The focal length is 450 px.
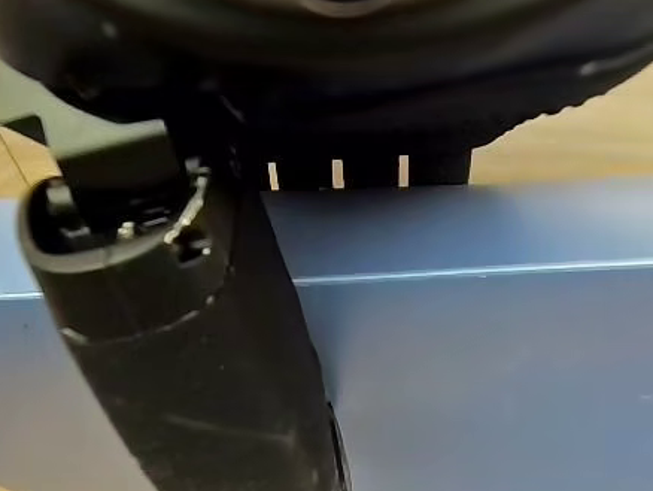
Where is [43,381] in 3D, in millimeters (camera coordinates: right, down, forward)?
(-70, 33, 108)

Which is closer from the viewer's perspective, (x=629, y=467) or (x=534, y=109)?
(x=534, y=109)

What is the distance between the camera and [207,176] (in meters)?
0.06

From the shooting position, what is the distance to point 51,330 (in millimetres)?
100

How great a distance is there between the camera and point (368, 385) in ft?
0.34

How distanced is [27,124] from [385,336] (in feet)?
0.24

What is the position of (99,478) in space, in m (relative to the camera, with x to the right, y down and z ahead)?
(-0.068, 0.070, 0.129)

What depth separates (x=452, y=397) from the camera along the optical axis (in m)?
0.11

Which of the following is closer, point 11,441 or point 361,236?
point 361,236

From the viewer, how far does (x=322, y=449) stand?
8.4 centimetres

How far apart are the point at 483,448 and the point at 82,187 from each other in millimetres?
110

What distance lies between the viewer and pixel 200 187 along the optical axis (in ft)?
0.21

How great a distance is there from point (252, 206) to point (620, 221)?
0.07 meters

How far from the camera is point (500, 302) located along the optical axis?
0.300ft

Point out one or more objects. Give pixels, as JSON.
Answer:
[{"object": "blue folder", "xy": [559, 352]}]

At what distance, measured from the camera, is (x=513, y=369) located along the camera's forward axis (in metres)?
0.10

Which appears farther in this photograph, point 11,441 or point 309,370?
point 11,441

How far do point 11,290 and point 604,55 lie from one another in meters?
0.11
